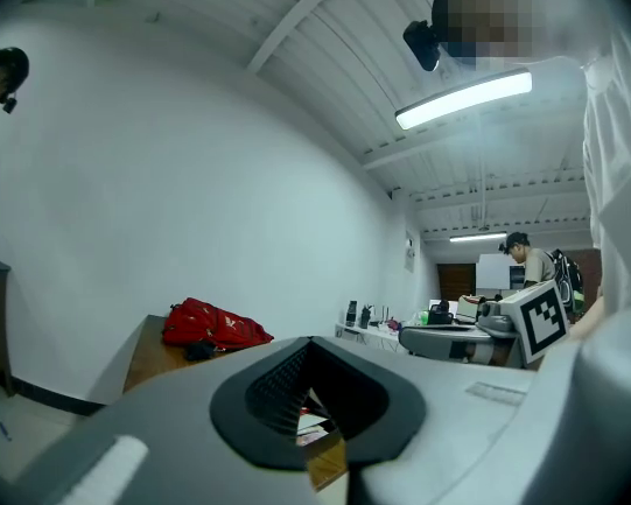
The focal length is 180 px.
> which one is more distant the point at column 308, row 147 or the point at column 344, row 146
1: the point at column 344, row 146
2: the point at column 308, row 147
1
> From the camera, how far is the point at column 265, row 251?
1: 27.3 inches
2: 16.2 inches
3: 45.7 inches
3
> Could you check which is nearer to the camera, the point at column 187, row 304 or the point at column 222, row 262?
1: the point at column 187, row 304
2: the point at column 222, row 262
1
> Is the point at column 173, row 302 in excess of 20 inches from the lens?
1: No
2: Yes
2
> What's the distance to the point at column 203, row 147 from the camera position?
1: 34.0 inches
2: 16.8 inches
1
